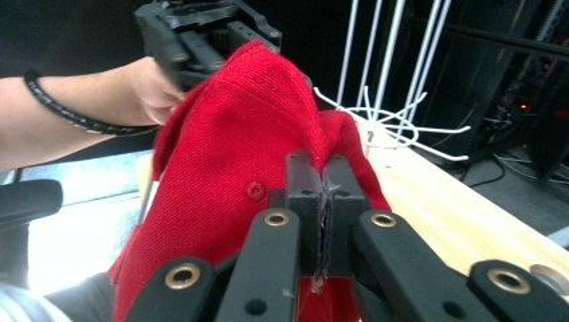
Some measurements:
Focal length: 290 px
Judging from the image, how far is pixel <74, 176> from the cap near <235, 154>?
~72.9 inches
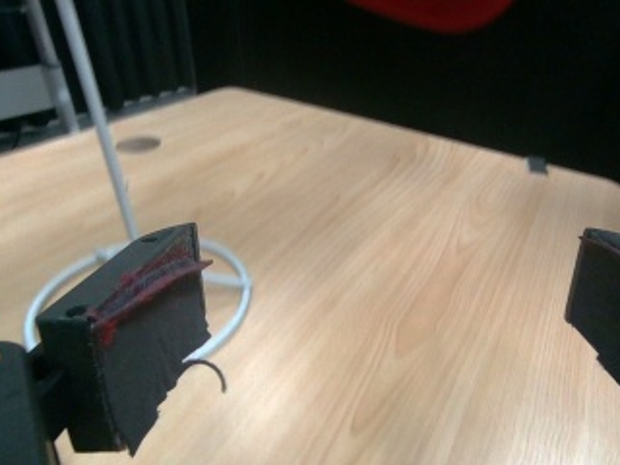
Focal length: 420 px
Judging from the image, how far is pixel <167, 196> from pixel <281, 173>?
~4.7 inches
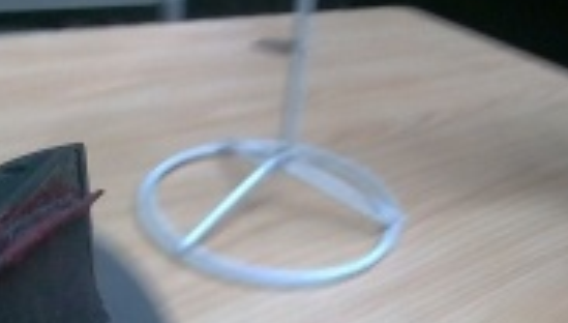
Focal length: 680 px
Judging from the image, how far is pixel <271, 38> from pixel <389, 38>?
~5.2 inches
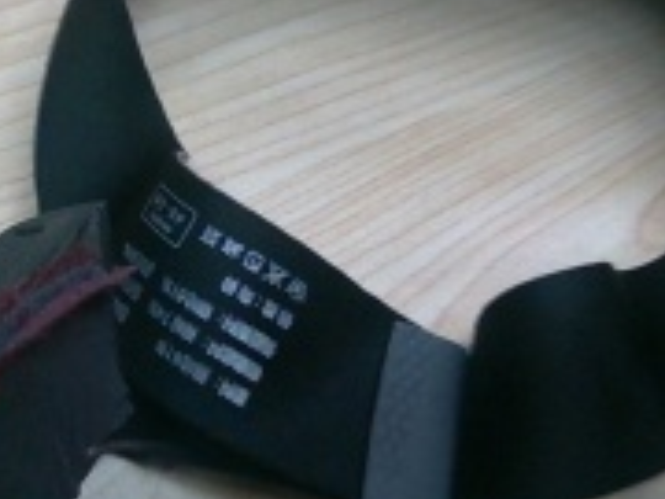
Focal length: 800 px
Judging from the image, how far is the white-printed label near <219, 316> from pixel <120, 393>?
~0.7 inches
